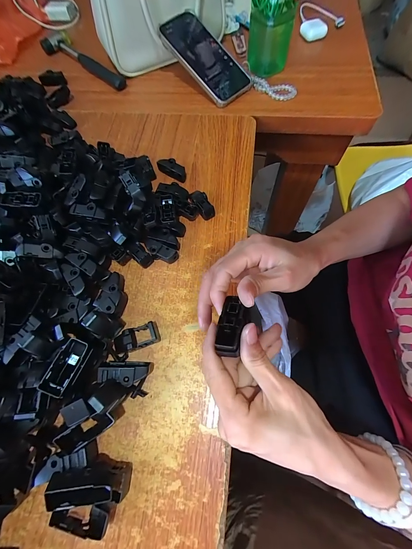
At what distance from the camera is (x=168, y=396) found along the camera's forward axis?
9.86 inches

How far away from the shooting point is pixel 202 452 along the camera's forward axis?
23.0 centimetres

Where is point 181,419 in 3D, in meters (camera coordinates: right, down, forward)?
(-0.024, 0.147, 0.242)

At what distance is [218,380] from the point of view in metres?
0.17

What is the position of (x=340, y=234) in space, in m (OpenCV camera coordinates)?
(0.144, -0.043, 0.256)

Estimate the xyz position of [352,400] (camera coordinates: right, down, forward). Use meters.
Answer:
(0.207, 0.178, 0.338)

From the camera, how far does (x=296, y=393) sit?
0.17 metres

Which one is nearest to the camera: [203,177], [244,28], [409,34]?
[203,177]

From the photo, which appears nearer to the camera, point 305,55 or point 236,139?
point 236,139

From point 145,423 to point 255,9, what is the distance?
591mm

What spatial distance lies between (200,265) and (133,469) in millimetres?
221

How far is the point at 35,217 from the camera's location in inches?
10.79

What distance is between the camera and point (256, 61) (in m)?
0.43

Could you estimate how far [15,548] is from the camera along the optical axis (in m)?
0.21

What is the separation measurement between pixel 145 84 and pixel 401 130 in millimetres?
1523

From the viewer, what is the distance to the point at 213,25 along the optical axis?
0.47 m

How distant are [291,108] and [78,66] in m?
0.43

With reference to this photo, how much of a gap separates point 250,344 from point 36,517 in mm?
257

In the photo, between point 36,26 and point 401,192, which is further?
point 36,26

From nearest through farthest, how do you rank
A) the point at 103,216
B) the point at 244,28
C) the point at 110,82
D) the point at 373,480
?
1. the point at 373,480
2. the point at 103,216
3. the point at 110,82
4. the point at 244,28

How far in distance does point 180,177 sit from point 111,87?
27.3 cm

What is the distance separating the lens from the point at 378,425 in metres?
0.31

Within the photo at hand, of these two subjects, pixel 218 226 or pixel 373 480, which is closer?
pixel 373 480
